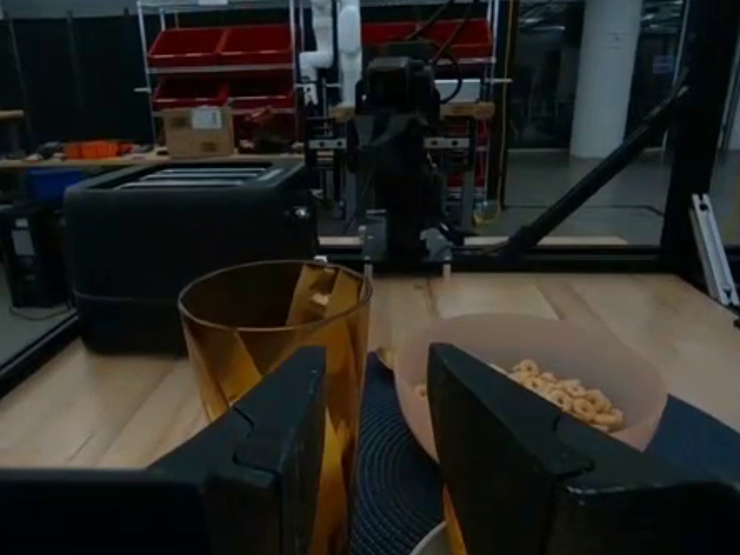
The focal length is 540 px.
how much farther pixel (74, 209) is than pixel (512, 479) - 417 millimetres.
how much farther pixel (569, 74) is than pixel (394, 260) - 4147 millimetres.
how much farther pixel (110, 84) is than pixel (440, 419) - 3771 millimetres.
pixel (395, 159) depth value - 548 millimetres.
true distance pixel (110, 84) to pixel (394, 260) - 3935 millimetres.
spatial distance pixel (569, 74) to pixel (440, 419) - 5435 millimetres.
